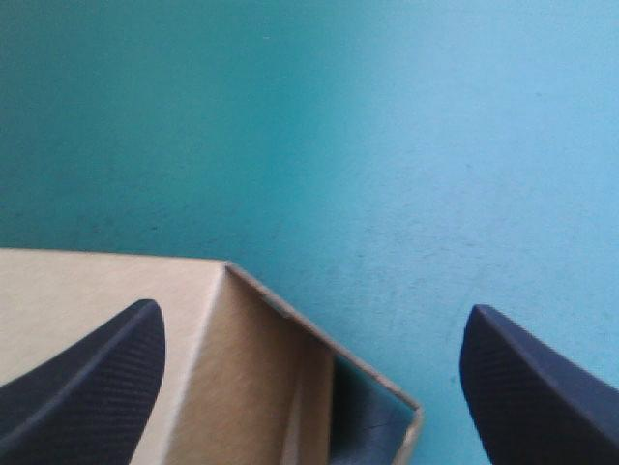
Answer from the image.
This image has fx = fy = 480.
Q1. Does point <348, 361> lie farther from the camera than point <107, 130>? Yes or no?
A1. no

Q2. Does point <156, 191> lie farther from the camera than point <540, 232>? Yes or no?
A2. yes

Q3. Measure the straight-line distance from point <348, 361> to point <332, 299>. (Unit: cm)
A3. 5.0 cm

